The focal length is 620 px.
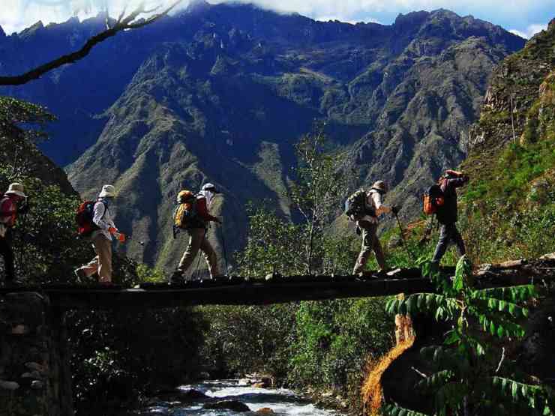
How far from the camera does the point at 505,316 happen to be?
19.1ft

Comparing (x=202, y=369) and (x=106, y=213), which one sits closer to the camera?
(x=106, y=213)

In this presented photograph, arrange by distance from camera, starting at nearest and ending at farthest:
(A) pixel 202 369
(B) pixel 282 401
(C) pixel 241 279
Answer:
(C) pixel 241 279 → (B) pixel 282 401 → (A) pixel 202 369

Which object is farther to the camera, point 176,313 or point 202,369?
point 202,369

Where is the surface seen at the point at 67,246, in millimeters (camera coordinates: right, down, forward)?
(-7169, 1334, 20973)

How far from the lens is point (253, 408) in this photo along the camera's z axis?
24.0 m

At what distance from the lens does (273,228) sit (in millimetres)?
39316

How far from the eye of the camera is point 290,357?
28.3 meters

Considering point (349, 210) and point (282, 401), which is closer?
point (349, 210)

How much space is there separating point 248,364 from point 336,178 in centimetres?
1246

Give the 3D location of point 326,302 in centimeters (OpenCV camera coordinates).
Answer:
(197, 380, 2486)

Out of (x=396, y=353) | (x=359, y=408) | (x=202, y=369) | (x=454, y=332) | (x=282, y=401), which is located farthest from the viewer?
(x=202, y=369)

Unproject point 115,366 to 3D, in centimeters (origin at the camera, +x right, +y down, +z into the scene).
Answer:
(-563, 554, 2138)

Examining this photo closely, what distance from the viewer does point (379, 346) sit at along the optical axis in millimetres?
20893

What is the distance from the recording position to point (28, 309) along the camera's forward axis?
32.9ft

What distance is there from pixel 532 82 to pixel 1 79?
46436mm

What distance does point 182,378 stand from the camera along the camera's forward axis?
33644 millimetres

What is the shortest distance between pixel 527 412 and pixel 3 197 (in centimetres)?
863

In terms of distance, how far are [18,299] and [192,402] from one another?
17.9 metres

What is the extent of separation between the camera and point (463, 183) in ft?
38.5

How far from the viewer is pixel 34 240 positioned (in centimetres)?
2042

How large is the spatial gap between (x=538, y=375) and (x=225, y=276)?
22.4ft

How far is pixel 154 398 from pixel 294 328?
7.14 metres
